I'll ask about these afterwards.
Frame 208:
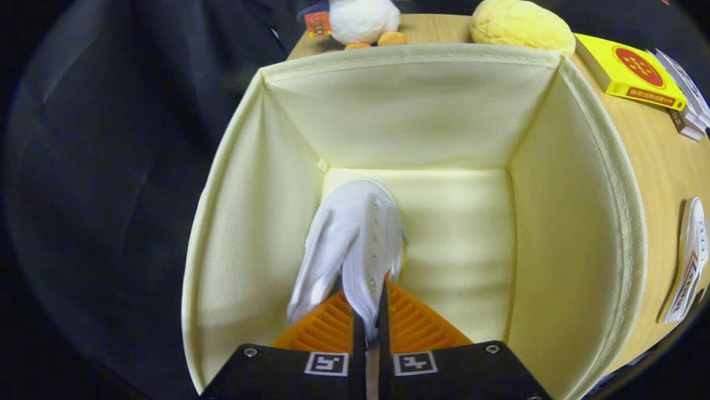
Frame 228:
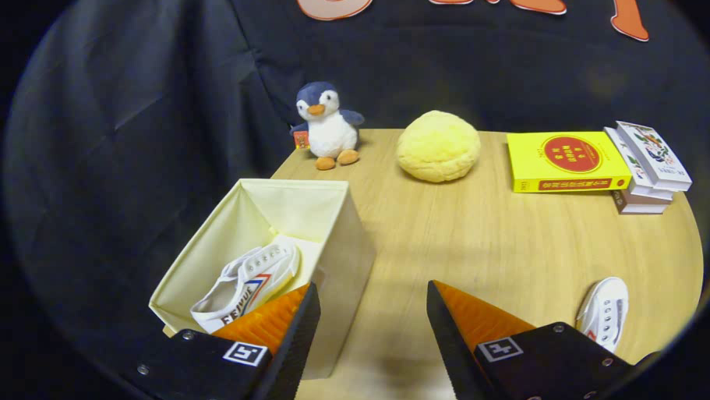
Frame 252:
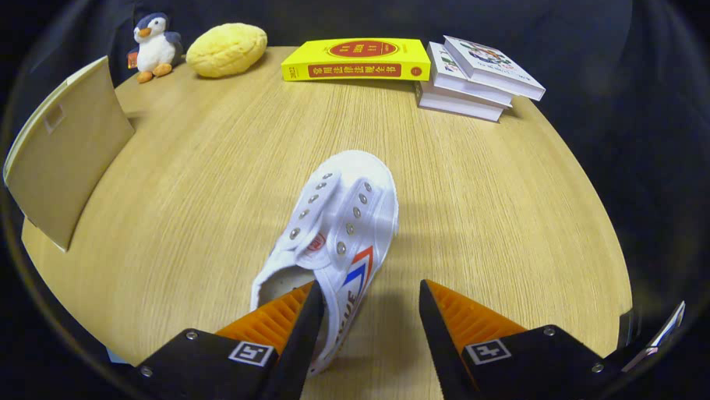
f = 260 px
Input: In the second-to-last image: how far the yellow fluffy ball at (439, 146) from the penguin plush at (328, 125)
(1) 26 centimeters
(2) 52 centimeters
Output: 1
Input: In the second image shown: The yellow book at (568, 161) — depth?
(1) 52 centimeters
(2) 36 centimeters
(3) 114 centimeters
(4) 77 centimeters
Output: 2
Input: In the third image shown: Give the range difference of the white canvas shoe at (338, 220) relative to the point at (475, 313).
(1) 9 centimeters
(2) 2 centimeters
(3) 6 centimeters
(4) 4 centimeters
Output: 3
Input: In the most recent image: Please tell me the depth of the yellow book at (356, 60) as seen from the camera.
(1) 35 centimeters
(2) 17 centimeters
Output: 1
